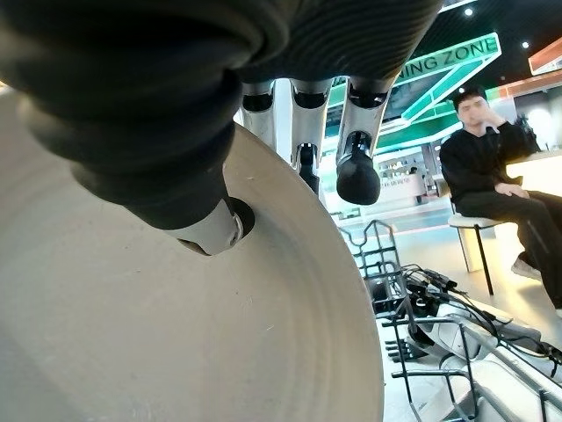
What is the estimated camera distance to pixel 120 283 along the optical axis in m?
0.141

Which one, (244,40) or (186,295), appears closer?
(244,40)

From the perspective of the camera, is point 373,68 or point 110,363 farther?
point 110,363

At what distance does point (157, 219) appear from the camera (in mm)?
72

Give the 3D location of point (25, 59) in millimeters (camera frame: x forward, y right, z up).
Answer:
(40, -35, 24)

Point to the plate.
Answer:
[175, 333]

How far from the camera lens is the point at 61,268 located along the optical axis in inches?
5.46

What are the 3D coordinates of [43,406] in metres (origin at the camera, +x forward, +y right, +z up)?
(0.131, -0.107, -0.087)

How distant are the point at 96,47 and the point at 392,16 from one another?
0.067 metres

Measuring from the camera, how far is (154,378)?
0.454 feet

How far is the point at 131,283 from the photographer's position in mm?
141

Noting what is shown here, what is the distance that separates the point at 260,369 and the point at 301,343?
0.95 inches

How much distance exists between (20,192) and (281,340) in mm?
140

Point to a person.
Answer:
(492,175)

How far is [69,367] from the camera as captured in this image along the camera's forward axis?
0.453 feet

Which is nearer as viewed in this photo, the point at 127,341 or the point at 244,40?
the point at 244,40

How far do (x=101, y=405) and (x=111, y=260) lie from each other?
0.232ft

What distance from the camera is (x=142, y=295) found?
14.0 centimetres

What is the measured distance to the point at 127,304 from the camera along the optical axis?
141mm
